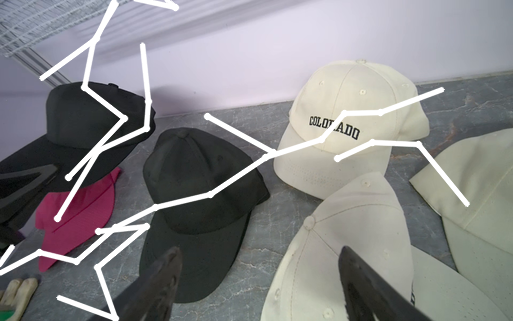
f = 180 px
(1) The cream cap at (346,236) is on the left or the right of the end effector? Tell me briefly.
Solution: Right, I think.
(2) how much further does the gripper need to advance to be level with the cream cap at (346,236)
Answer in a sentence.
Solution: That'd be 0.059 m.
